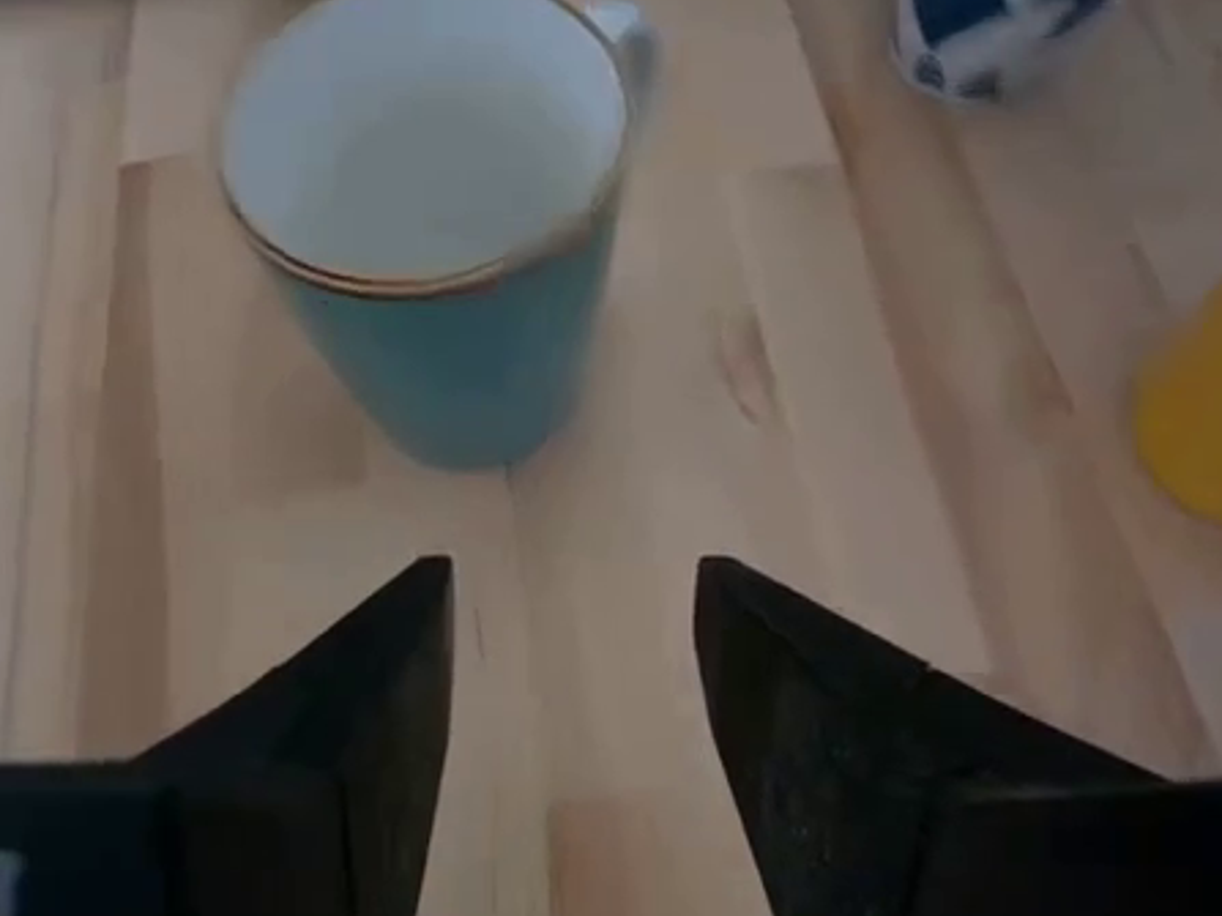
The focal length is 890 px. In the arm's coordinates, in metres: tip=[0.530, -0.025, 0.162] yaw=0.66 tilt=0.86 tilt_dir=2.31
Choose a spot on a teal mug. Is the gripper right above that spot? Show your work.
Teal mug: at (436, 211)
Where the gripper would land: (601, 794)
Offset right in the image ≈ -0.029 m
Offset up in the image ≈ 0.098 m
Image right, in the arm's axes = (cos(yaw), sin(yaw)) = (cos(0.66), sin(0.66)) = (0.790, 0.613)
Image up, in the arm's axes = (-sin(yaw), cos(yaw)) = (-0.613, 0.790)
Move = offset right × image right + offset up × image up = -0.029 × (0.790, 0.613) + 0.098 × (-0.613, 0.790) = (-0.083, 0.060) m
Target = tip + move = (0.530, -0.025) + (-0.083, 0.060) = (0.447, 0.035) m
Length of the move = √((-0.083)² + 0.060²) = 0.102 m
Lined up (within 0.02 m)? 0.102 ≥ 0.02, so no
